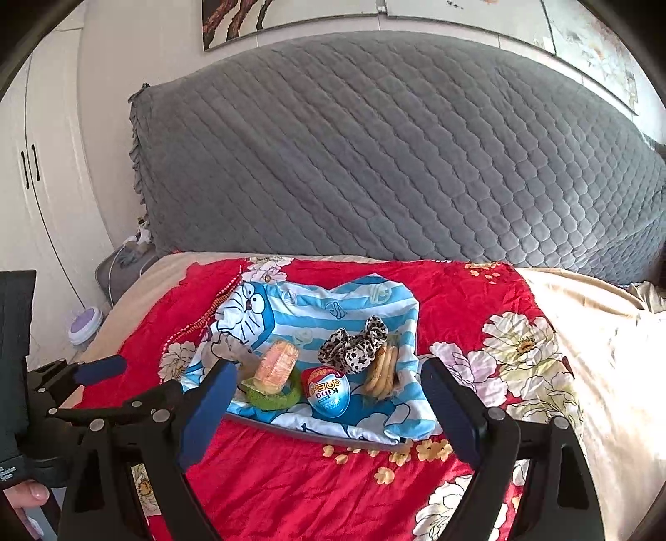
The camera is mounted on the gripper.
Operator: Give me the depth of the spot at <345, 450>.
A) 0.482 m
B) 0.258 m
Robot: B
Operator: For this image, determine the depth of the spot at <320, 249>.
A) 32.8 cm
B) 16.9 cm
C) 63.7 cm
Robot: C
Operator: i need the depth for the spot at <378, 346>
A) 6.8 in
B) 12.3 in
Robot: B
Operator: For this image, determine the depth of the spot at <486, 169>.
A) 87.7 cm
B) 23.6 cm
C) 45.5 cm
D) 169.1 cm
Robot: C
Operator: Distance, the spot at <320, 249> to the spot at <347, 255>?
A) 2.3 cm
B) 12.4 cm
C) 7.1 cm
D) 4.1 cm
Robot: C
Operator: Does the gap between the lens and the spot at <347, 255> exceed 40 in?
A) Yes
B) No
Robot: B
